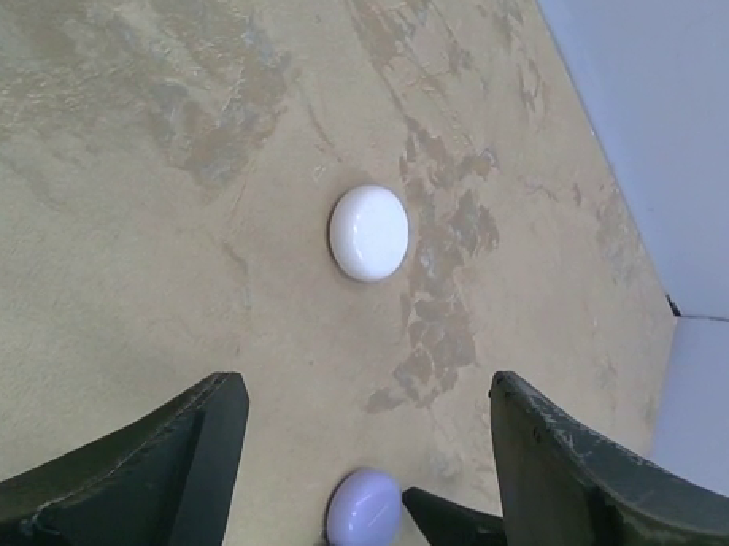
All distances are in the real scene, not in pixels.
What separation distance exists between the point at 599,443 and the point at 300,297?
0.22 m

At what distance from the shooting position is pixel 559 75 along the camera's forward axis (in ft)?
1.67

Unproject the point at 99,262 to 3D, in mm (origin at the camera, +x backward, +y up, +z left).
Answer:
(-227, 4, 95)

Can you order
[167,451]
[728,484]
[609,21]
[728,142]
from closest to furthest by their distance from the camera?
[167,451] < [609,21] < [728,142] < [728,484]

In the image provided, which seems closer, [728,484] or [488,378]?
[488,378]

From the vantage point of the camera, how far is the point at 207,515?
118 mm

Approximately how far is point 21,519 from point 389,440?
31.0 cm

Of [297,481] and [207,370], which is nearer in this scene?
[207,370]

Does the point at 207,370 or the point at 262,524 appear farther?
the point at 262,524

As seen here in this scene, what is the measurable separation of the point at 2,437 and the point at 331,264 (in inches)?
6.36

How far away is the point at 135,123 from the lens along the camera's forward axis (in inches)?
9.23

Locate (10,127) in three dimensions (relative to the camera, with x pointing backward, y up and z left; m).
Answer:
(-0.203, 0.047, 0.114)

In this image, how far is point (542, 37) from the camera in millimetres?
483

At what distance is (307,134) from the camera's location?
0.30 m

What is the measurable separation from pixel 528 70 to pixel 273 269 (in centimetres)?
28.9

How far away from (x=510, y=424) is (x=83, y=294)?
16.6 cm

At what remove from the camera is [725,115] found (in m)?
0.53

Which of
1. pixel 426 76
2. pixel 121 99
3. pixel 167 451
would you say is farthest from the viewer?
pixel 426 76

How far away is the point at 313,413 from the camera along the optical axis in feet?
1.03

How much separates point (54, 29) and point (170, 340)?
0.388 ft

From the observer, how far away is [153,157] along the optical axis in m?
0.24

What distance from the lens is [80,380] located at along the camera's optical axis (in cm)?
22.4

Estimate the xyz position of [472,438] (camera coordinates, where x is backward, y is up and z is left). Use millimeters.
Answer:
(-435, -118, -77)
